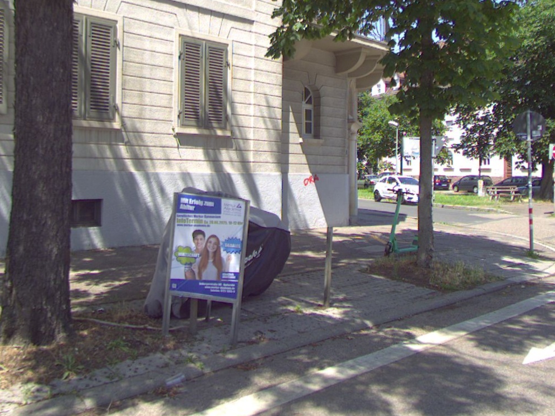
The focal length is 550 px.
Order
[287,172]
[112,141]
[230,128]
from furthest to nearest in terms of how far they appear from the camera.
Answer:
[287,172] > [230,128] > [112,141]

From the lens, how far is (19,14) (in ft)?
13.5

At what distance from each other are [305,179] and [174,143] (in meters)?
4.08

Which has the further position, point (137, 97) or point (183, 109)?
point (183, 109)

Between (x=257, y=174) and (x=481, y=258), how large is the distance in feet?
14.8

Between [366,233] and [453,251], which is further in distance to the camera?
[366,233]

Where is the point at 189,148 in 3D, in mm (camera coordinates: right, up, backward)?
(-1704, 1087, -10453)

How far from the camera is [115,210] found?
30.5 ft

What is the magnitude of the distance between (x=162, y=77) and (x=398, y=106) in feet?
13.7

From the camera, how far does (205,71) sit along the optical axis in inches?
414

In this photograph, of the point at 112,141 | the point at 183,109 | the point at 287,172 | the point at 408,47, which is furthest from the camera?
the point at 287,172

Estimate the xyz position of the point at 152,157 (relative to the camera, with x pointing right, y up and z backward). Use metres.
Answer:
(-2.28, 0.87, -9.85)

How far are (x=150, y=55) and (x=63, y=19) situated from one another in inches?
221

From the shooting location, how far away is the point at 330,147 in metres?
14.0

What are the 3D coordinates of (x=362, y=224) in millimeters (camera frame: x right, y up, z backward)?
(2135, -389, -14598)

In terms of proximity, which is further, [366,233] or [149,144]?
[366,233]

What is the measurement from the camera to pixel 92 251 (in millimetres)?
8542

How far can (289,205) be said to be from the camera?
1295 centimetres

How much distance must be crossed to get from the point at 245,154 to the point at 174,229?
6805 millimetres

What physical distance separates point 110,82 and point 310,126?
19.9ft

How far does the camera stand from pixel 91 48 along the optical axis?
8.79 metres

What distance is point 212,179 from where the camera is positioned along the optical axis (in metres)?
10.9

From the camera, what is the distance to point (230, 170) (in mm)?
11213
